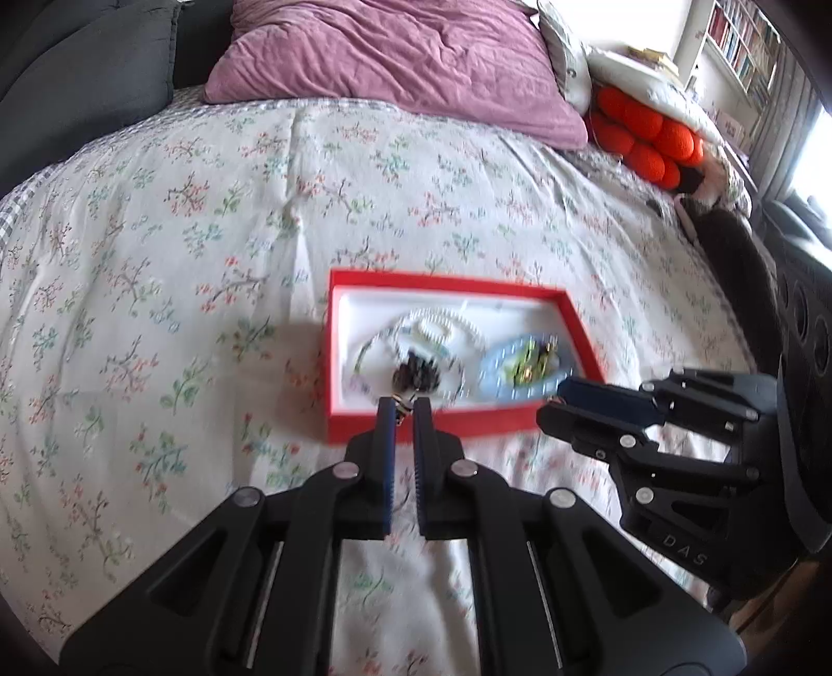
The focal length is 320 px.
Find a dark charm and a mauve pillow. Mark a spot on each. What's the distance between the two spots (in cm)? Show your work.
Dark charm: pixel (417, 374), depth ≈ 16.8 cm
Mauve pillow: pixel (469, 60), depth ≈ 46.2 cm
Gap in the image plane ≈ 57.1 cm
Depth gap = 46.2 - 16.8 = 29.4 cm
Total distance = √(gap in the image plane² + depth gap²) = √(57.1² + 29.4²) = 64.2 cm
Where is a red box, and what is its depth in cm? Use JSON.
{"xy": [492, 418], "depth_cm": 17.0}
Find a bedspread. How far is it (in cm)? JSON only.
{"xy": [169, 261], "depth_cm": 22.0}
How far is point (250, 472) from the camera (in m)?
0.155
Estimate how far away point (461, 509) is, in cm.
6.8
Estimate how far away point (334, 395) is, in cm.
15.4
